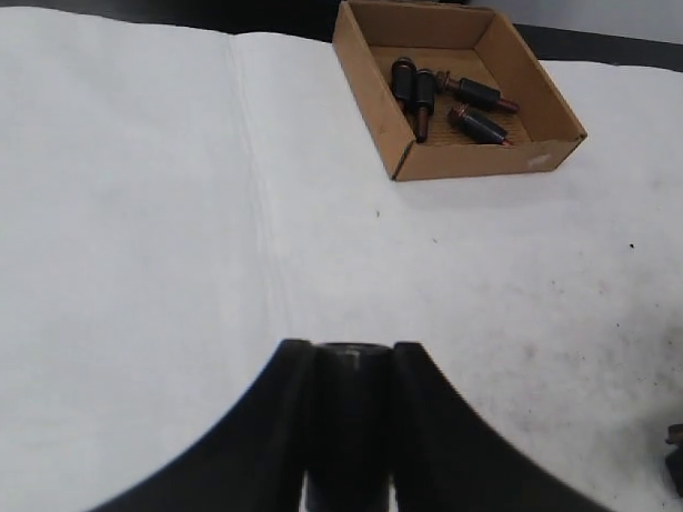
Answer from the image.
The vector from pixel (217, 106) to the sleeve at (347, 437) has a length of 32 cm.
Pixel (17, 162) sits 31 cm from the camera.
Going straight from pixel (139, 312) to pixel (659, 474) covers 30 cm.
In camera coordinates, pixel (288, 424) has a depth of 8 cm.
By my estimate, the sleeve at (347, 437) is 11 cm from the camera.
Pixel (139, 312) appears at a camera distance of 28 cm.
